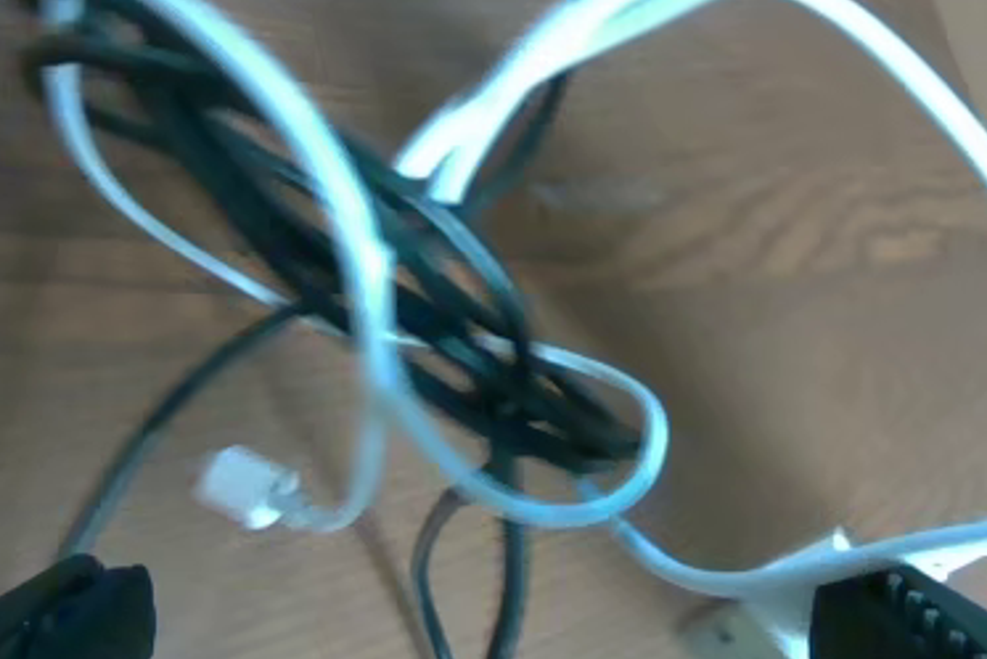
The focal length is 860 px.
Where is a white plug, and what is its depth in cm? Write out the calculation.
Position in the image: (244, 488)
Edge pixels: (207, 465), (288, 511)
Apparent size = √((288 − 207)² + (511 − 465)²) = 93 px
Actual size ≈ 2.7 cm
Distance from the camera = focal length × actual size / apparent size = 860 × 2.7 / 93 = 25.0 cm
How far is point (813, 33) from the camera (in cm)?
57.0
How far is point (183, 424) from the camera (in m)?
0.24
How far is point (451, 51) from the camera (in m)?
0.35
